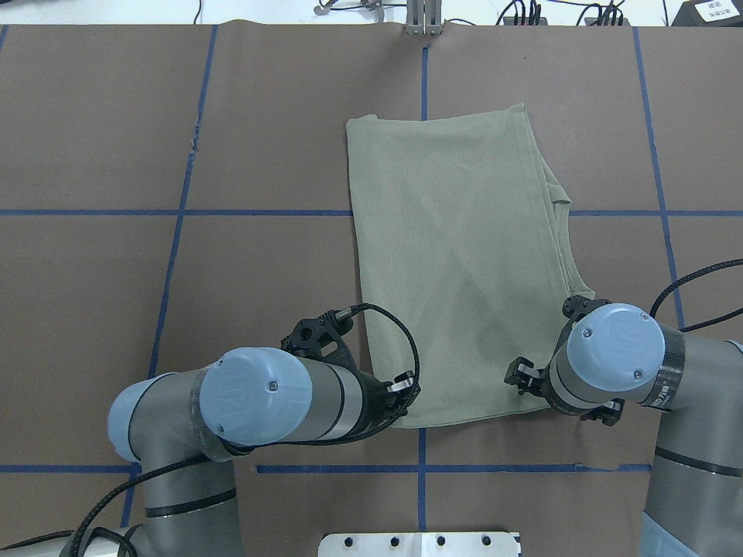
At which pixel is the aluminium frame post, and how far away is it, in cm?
(423, 17), 99.1 cm
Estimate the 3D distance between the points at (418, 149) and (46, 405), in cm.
68.7
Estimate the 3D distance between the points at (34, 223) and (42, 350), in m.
0.225
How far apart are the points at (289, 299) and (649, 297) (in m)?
0.568
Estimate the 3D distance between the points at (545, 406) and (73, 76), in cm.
100.6
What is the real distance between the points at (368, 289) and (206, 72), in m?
0.537
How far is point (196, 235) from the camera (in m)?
0.885
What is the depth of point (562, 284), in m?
0.835
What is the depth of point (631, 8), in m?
1.200
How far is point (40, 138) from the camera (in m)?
0.937
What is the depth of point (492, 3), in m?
1.203
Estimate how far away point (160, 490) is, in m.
0.452
